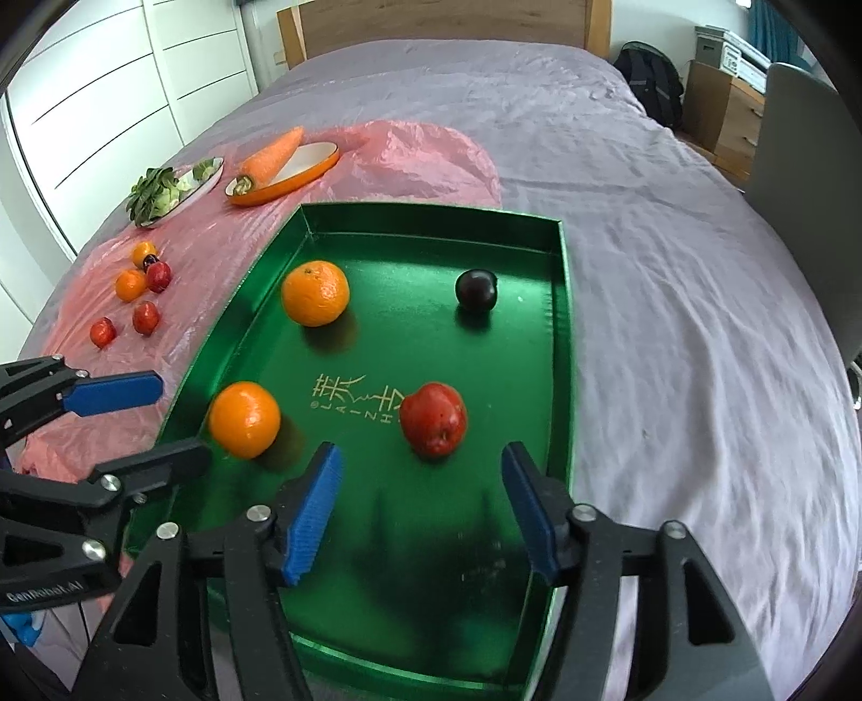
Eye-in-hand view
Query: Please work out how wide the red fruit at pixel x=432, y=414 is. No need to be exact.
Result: About 3 cm
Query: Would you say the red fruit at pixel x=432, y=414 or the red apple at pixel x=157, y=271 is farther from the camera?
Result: The red apple
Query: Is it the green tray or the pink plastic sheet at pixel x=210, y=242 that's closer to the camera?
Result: The green tray
